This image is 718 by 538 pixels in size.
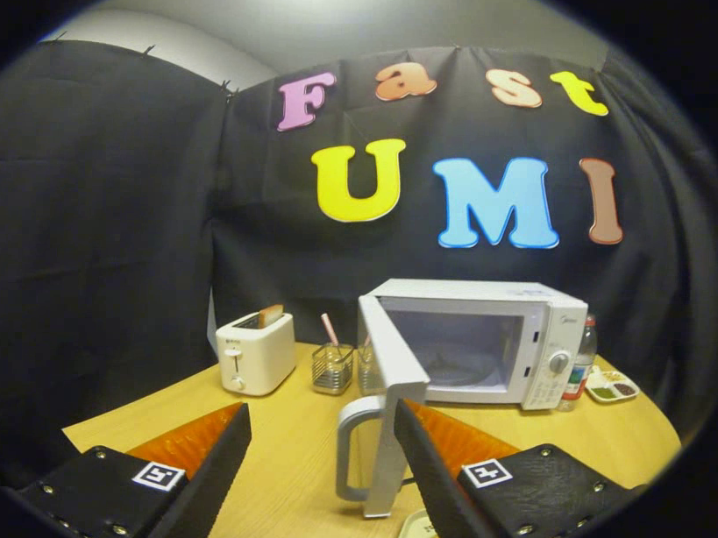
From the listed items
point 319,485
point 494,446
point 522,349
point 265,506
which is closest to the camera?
point 494,446

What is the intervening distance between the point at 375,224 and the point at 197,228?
645mm

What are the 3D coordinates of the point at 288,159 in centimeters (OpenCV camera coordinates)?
(-24.0, -46.3, 95.1)

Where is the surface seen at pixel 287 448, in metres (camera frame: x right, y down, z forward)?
(-0.103, 0.316, 0.351)

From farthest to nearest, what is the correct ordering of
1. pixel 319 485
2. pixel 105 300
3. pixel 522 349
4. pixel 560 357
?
pixel 105 300 → pixel 522 349 → pixel 560 357 → pixel 319 485

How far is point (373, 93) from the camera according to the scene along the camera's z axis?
851mm

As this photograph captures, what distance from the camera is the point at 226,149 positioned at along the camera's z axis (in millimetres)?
1017

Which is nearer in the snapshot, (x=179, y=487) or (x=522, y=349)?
(x=179, y=487)

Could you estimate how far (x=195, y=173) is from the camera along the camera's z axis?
903 mm

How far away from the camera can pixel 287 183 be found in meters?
0.947

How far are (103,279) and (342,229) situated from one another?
2.498 feet

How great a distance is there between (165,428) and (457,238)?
33.91 inches

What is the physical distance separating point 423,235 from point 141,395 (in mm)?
1079

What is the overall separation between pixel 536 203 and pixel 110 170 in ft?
4.101

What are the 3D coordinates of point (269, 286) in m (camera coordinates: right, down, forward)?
(-0.312, 0.070, 0.971)

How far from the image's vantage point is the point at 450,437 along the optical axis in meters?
0.097

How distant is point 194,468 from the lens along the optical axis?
0.063 m

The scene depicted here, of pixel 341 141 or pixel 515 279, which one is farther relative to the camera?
pixel 341 141

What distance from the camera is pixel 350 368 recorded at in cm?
60.6

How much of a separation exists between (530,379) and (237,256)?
994 millimetres

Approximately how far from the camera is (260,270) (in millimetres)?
981

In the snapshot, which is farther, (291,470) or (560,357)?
(560,357)

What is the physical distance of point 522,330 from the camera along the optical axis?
1.386ft
